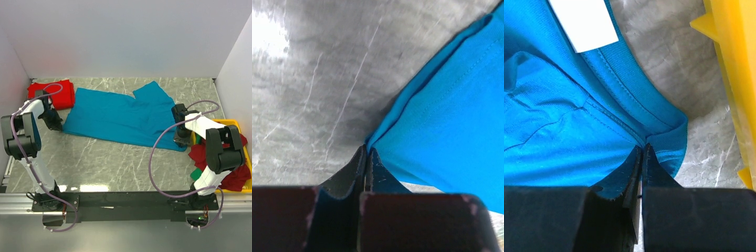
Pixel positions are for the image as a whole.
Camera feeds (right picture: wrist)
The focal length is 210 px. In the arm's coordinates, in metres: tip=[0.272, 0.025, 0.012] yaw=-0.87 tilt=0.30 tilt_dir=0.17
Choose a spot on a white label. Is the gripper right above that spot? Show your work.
White label: at (584, 23)
Spot straight below the gripper: (643, 147)
Error right in the picture ≈ -0.026 m
Error up in the picture ≈ 0.084 m
Picture right, in the arm's axes = (cos(yaw), sin(yaw)) = (cos(-0.87), sin(-0.87)) = (0.645, -0.764)
Picture up, in the arm's axes = (-sin(yaw), cos(yaw)) = (0.764, 0.645)
Move = error right × picture right + error up × picture up = -0.026 × (0.645, -0.764) + 0.084 × (0.764, 0.645) = (0.047, 0.074) m
Target = tip + move = (0.272, 0.025) + (0.047, 0.074) = (0.319, 0.099) m
Length of the move = √(0.047² + 0.074²) = 0.088 m
Lined up (within 0.02 m)? 0.088 ≥ 0.02, so no
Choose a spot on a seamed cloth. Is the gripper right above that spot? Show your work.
Seamed cloth: at (557, 120)
Spot straight below the gripper: (643, 147)
Error right in the picture ≈ -0.052 m
Error up in the picture ≈ 0.030 m
Picture right, in the arm's axes = (cos(yaw), sin(yaw)) = (cos(-0.87), sin(-0.87)) = (0.645, -0.764)
Picture up, in the arm's axes = (-sin(yaw), cos(yaw)) = (0.764, 0.645)
Move = error right × picture right + error up × picture up = -0.052 × (0.645, -0.764) + 0.030 × (0.764, 0.645) = (-0.011, 0.059) m
Target = tip + move = (0.272, 0.025) + (-0.011, 0.059) = (0.261, 0.084) m
Length of the move = √((-0.011)² + 0.059²) = 0.060 m
Lined up (within 0.02 m)? 0.060 ≥ 0.02, so no
